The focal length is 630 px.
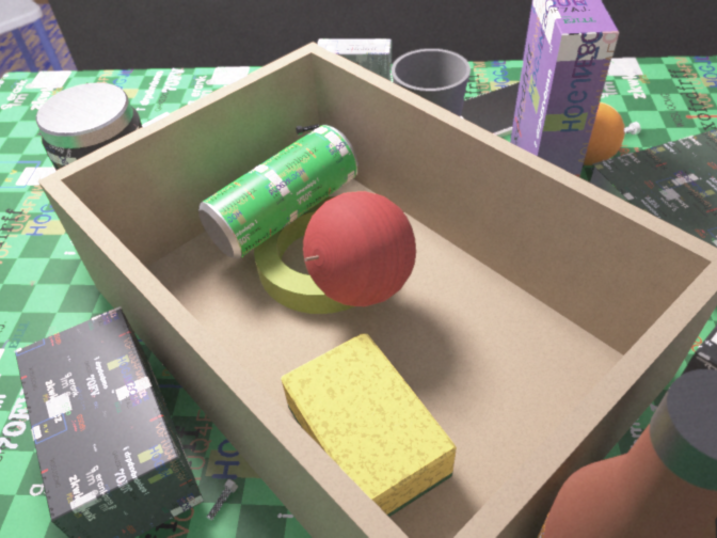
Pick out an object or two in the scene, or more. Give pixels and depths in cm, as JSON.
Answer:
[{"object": "box", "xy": [562, 79], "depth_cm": 46.2}, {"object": "bolt", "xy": [223, 496], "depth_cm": 40.0}, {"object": "can", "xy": [279, 191], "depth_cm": 49.4}]

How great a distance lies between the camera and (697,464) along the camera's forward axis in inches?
6.93

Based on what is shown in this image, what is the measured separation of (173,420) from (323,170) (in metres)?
0.226

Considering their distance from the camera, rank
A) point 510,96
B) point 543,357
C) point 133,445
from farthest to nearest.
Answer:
point 510,96
point 543,357
point 133,445

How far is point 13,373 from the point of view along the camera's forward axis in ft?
1.570

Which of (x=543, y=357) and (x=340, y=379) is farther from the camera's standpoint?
(x=543, y=357)

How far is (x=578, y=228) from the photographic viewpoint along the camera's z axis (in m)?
0.425

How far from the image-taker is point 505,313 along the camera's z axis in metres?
0.491

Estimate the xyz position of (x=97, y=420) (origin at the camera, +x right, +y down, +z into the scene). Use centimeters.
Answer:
(-15.7, 9.1, 37.5)

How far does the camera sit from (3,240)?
1.901 ft

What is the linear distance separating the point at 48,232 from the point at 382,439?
39.2 cm

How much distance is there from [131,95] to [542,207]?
522 millimetres

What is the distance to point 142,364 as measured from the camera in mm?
401

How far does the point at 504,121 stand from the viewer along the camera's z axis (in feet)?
2.136

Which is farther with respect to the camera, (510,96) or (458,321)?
(510,96)

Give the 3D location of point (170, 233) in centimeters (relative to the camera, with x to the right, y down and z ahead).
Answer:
(-16.4, -3.1, 54.2)

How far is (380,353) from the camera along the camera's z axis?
0.425 metres

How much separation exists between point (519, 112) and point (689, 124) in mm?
204
